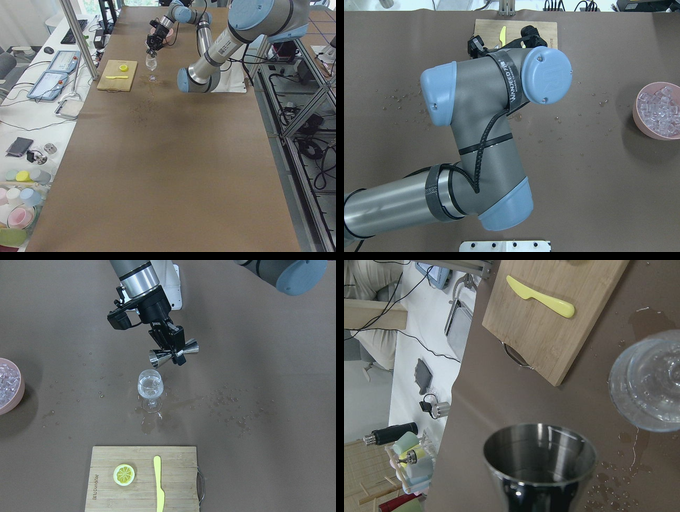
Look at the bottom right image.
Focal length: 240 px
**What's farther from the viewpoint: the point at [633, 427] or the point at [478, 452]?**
Between the point at [633, 427] and the point at [478, 452], the greater distance from the camera belongs to the point at [478, 452].

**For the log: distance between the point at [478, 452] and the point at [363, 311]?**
The distance separating the point at [478, 452] and the point at [363, 311] is roughly 78 cm.

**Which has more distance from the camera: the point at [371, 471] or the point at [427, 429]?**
Of the two, the point at [427, 429] and the point at [371, 471], the farther is the point at [371, 471].

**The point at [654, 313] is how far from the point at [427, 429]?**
Straight-line distance, the point at [427, 429] to the point at [654, 313]: 104 cm.

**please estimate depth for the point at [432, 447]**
The point at [432, 447] has a depth from the camera of 94 cm.

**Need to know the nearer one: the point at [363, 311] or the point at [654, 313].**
Looking at the point at [363, 311] and the point at [654, 313], the camera sits closer to the point at [654, 313].

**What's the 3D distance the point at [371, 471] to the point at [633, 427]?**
From the point at [371, 471] to the point at [633, 427] it is 207 cm.

